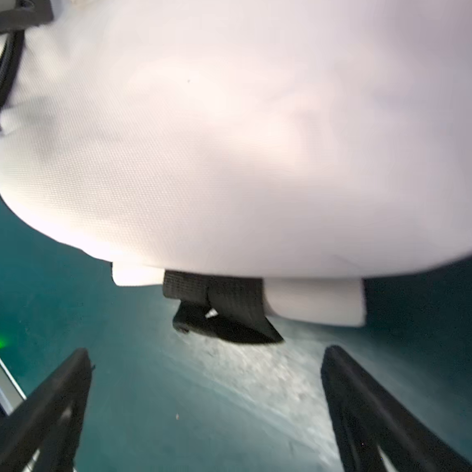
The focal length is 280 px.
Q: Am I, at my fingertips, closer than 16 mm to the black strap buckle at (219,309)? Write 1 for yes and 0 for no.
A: 0
